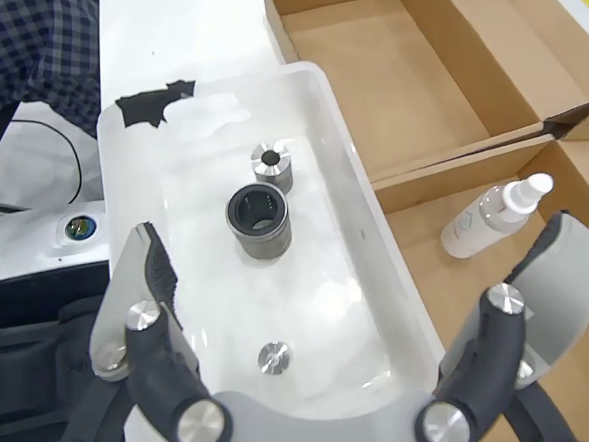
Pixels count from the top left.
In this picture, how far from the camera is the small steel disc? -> Close to 253 millimeters.
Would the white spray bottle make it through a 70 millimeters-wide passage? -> Yes.
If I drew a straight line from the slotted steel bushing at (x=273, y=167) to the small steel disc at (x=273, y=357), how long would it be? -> 164 millimeters or so.
